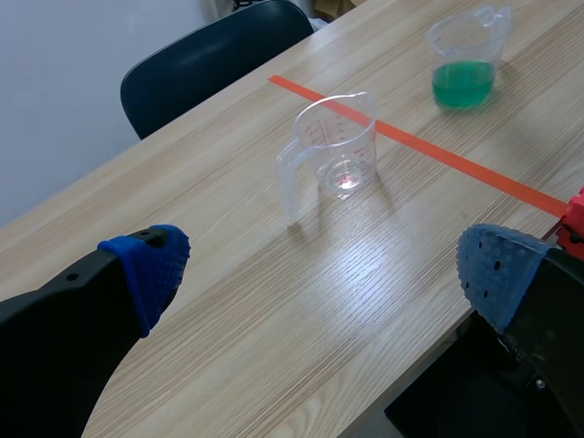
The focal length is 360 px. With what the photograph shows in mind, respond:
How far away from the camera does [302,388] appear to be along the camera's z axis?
0.303 metres

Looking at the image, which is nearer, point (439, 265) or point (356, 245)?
point (439, 265)

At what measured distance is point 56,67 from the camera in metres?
0.927

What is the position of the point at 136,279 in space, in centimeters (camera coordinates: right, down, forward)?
(-4.1, 1.4, 9.2)

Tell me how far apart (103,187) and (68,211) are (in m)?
0.065

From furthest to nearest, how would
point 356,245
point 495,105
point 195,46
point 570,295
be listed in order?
point 195,46, point 495,105, point 356,245, point 570,295

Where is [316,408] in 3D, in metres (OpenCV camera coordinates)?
(0.017, 0.149, 0.290)

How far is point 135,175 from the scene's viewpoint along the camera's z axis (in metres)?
0.586

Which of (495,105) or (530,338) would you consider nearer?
(530,338)

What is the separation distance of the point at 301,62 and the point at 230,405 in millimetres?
604

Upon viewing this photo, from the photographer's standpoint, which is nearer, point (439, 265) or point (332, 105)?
point (439, 265)

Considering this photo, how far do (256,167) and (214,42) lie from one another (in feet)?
1.302

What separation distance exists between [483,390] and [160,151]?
0.573 metres

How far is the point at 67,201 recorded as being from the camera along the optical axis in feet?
1.945

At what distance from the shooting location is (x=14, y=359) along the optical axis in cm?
6.2

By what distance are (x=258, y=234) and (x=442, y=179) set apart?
22.1cm

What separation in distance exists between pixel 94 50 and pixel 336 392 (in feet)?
3.884

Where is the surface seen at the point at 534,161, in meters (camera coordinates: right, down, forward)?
(0.261, -0.071, 0.387)

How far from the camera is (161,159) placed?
0.599 metres

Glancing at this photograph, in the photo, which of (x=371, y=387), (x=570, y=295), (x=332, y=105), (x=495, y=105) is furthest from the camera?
(x=495, y=105)

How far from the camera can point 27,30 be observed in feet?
2.830

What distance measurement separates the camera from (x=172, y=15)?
4.666 ft

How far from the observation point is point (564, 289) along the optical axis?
74 millimetres
